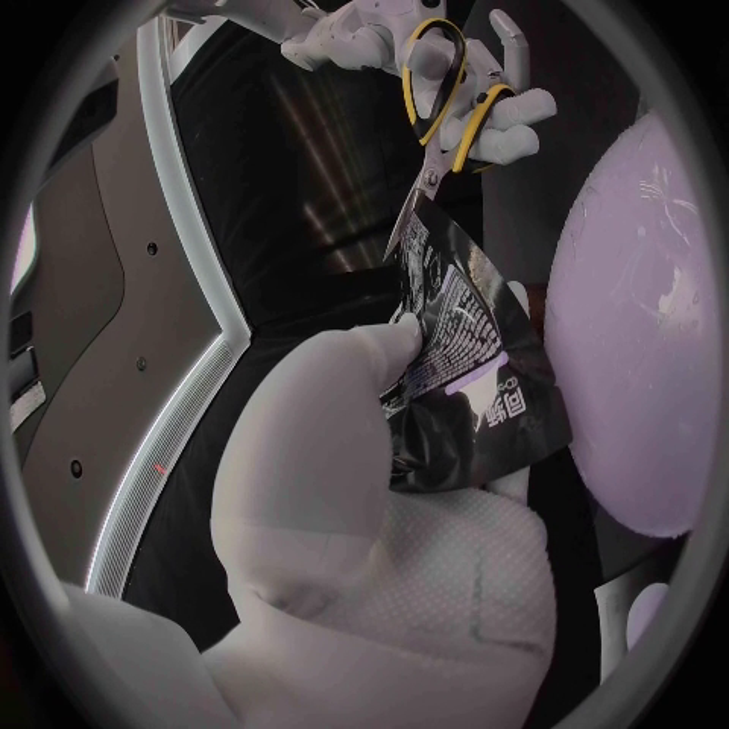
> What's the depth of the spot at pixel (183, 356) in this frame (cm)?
98.6cm
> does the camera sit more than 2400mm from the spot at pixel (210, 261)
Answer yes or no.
No
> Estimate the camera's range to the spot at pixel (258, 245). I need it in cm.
117.8cm
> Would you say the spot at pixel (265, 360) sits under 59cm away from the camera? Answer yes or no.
No
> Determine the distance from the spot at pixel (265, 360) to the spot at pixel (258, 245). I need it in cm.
63.2cm
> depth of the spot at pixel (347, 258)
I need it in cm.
122.3cm
